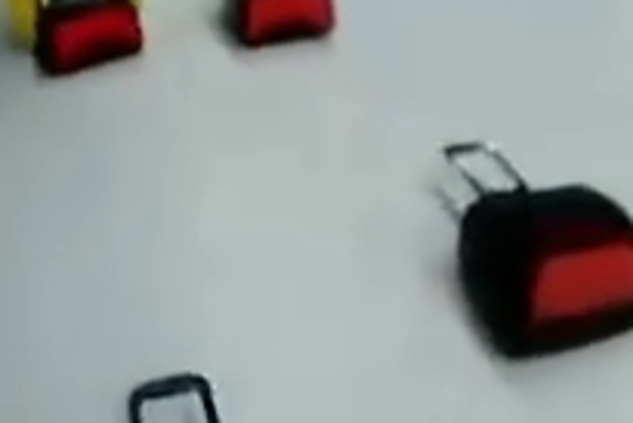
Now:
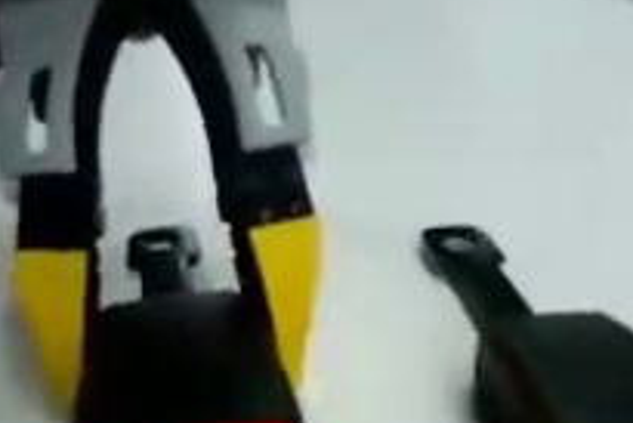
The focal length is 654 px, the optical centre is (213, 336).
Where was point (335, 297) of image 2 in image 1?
out of view
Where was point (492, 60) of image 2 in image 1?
out of view
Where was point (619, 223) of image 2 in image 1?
out of view
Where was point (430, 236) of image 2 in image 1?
out of view
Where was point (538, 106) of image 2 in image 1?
out of view
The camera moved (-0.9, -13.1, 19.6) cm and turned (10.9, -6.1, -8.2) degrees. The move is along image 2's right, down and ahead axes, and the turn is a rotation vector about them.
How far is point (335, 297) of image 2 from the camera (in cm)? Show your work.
Match in image 1: out of view, so can't triangulate
Depth: about 22.3 cm
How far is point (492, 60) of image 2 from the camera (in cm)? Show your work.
Match in image 1: out of view, so can't triangulate
Depth: about 49.9 cm
